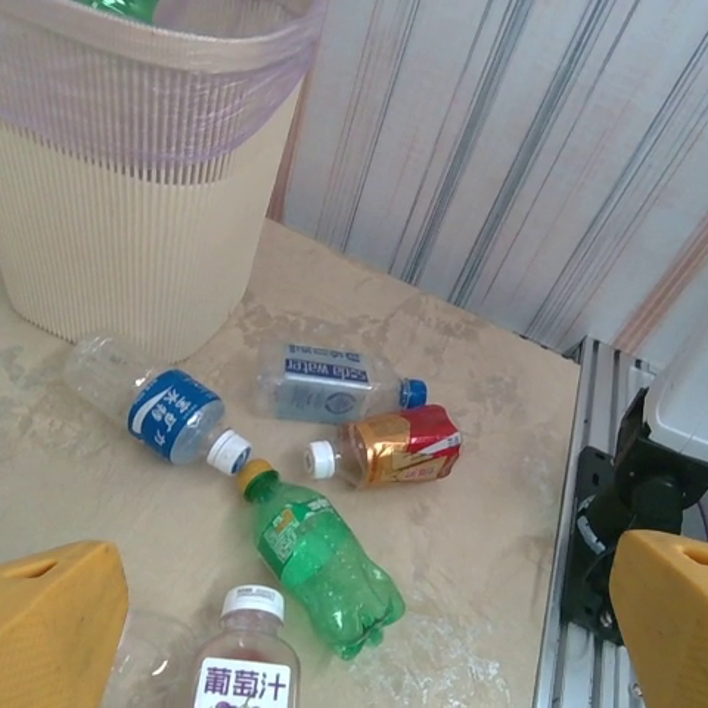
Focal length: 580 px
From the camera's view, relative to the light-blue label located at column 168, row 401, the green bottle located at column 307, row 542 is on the right.
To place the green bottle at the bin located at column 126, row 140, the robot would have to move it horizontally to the left in the image.
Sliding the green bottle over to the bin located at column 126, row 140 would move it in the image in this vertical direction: up.
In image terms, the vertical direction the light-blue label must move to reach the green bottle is down.
